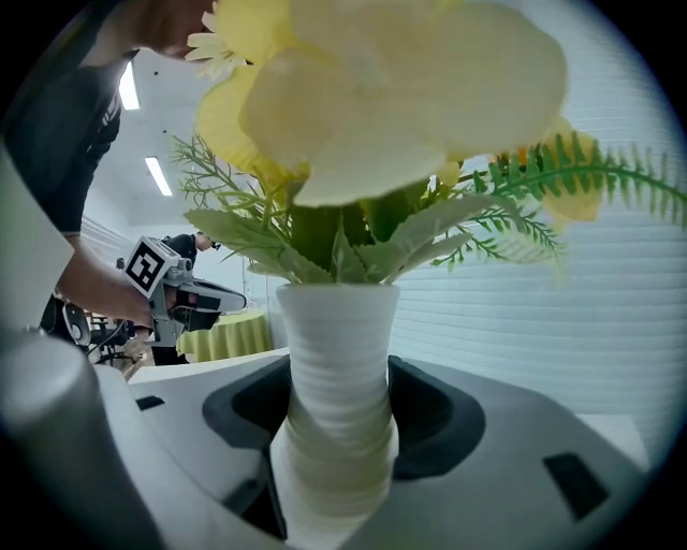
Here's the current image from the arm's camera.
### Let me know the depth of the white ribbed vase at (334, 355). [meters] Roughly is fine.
0.06 meters

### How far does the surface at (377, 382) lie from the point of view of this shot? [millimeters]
68 millimeters

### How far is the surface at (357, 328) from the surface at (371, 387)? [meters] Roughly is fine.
0.03 meters

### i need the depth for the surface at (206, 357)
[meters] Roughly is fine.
0.83 meters

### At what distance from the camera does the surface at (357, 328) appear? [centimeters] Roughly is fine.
6 centimeters

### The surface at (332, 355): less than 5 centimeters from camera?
no

